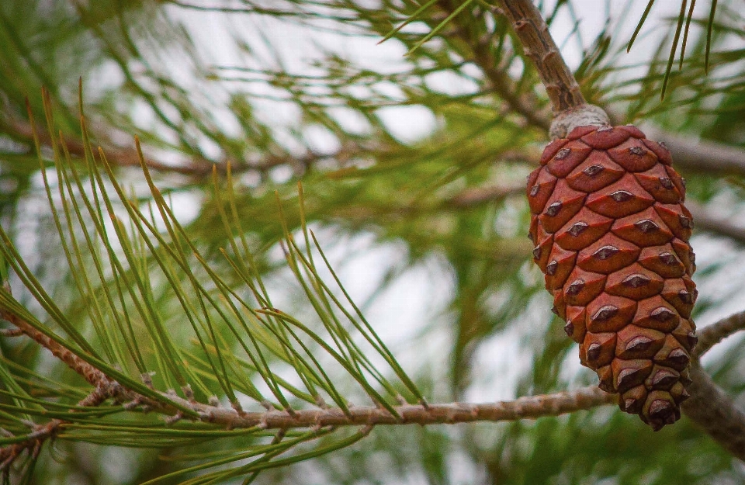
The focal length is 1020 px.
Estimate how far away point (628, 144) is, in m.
0.281
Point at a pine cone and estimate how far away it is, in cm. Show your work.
Position in the image: (618, 263)
Edges: (586, 128), (658, 428)
Size in pixels = √((658 - 586)² + (428 - 128)²) = 309 px
Physical size ≈ 8.3 cm
Distance = focal length · physical size / size in pixels = 1020 · 8.3 / 309 = 27.4 cm
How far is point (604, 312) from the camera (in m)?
0.267
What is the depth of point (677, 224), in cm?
27.4
